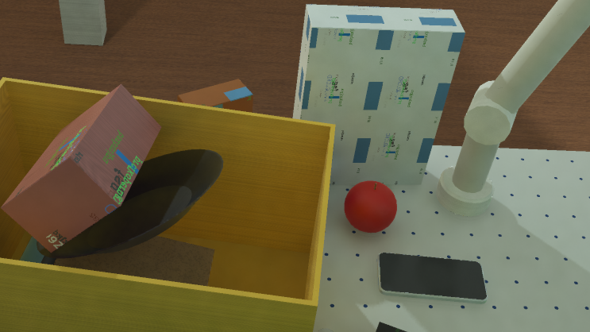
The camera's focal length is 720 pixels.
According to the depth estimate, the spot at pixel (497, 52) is 107.5 inches from the camera.
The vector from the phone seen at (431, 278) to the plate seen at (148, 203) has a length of 15.3 inches.
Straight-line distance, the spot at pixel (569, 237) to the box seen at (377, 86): 14.5 inches.
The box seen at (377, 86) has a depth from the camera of 37.6 inches.
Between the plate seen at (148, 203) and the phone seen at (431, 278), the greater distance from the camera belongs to the phone.
